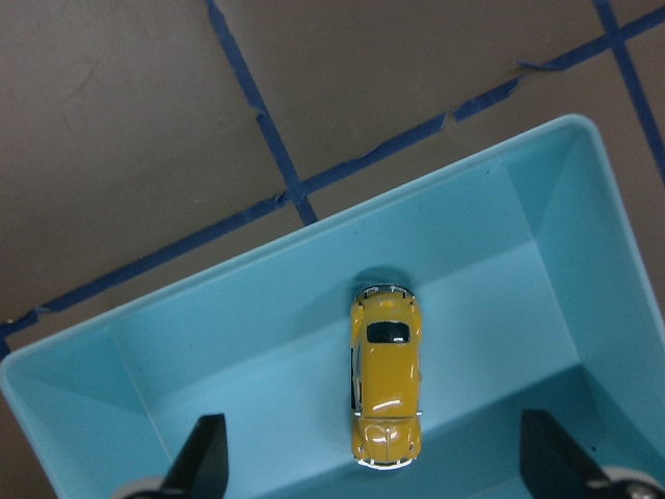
How far forward along the gripper's pointing direction does the car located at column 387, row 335 sit relative to the gripper's fingertips?

0.146 m.

Tell me the sideways offset of the car relative to the end effector.

0.021 m to the right.

